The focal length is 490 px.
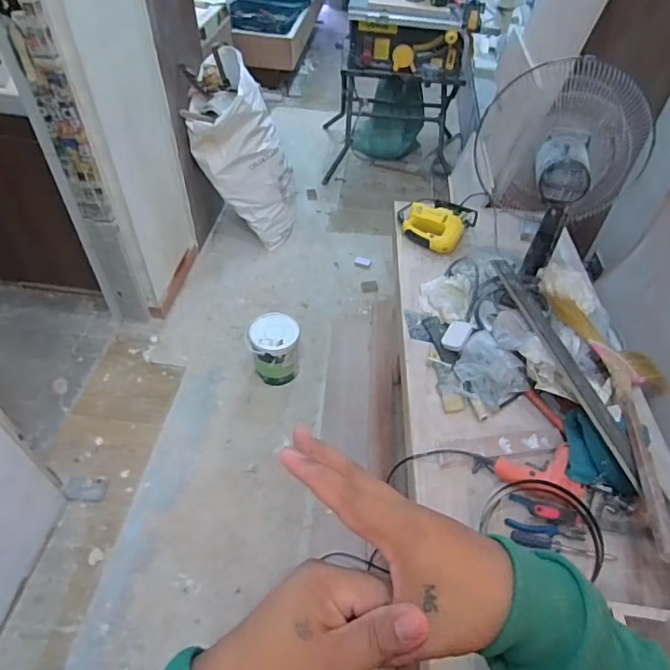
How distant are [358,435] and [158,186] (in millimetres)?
1119

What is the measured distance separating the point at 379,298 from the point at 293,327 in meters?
0.496

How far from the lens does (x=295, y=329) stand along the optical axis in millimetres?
1671

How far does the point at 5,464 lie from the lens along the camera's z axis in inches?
47.55

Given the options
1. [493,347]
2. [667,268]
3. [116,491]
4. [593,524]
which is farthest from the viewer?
[116,491]

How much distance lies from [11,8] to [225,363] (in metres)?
1.128

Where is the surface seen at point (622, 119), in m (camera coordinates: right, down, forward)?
(0.658, -0.492, 1.076)

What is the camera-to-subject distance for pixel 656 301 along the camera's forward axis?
137.1cm

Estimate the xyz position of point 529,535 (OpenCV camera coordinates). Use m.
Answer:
(0.379, 0.389, 0.942)

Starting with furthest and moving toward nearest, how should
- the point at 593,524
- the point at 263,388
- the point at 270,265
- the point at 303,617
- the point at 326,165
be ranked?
the point at 326,165
the point at 270,265
the point at 263,388
the point at 593,524
the point at 303,617

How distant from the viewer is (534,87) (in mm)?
1491

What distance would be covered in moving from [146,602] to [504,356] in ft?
3.615

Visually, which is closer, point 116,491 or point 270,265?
point 116,491

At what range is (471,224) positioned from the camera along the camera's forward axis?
1544mm

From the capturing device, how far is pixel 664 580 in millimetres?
876

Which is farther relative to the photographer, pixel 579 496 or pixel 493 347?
pixel 493 347

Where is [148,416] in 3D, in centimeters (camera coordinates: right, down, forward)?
(-61.5, 26.9, 167.4)

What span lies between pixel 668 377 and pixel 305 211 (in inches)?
66.14

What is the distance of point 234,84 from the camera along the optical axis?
1905mm

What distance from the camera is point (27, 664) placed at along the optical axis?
1.274 metres

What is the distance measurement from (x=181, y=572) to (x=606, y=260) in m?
1.683

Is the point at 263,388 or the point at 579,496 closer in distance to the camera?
the point at 579,496

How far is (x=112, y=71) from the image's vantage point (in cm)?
140.5
